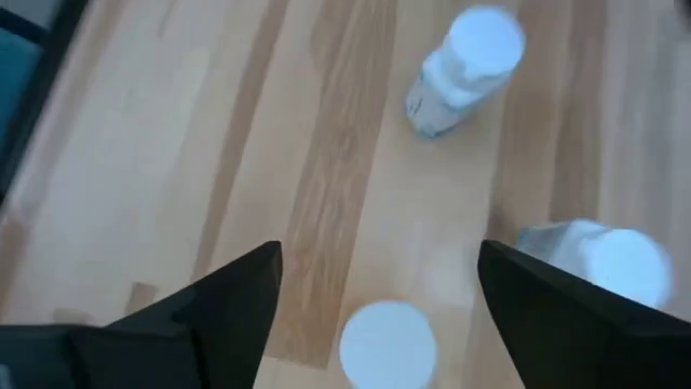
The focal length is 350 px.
> Locate the white bottle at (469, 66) relative to the gripper fingertips. Express the answer as x, y, z in cm on the camera axes x right, y forward, z up.
(4.9, 6.7, 8.4)
